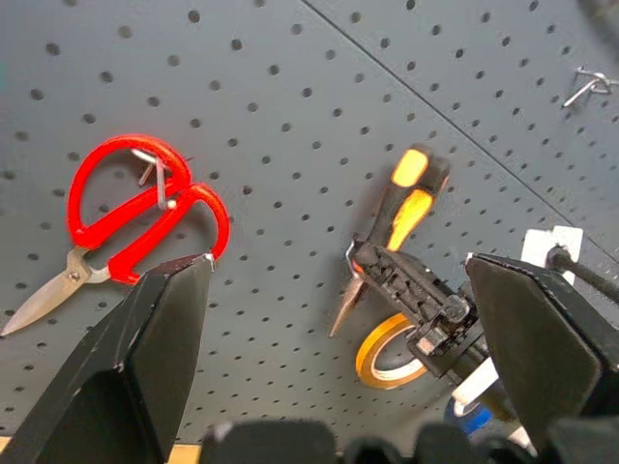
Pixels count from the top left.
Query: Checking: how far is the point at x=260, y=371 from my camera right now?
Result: Around 14 inches
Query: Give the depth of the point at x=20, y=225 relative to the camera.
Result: Around 9 inches
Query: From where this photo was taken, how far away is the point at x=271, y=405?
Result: Around 15 inches
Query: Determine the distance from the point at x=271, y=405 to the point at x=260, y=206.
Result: Around 9 inches
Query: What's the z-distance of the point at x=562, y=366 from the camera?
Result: Around 3 inches
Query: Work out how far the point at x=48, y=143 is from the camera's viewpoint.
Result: Around 8 inches
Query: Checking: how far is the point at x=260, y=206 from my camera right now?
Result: Around 10 inches
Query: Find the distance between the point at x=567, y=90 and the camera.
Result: Around 11 inches
